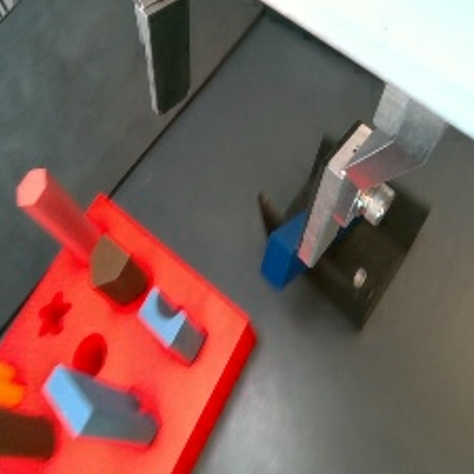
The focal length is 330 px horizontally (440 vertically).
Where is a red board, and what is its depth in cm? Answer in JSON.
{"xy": [186, 401], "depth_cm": 29.4}
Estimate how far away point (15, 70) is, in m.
0.42
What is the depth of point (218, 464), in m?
0.31
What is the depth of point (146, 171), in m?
0.47
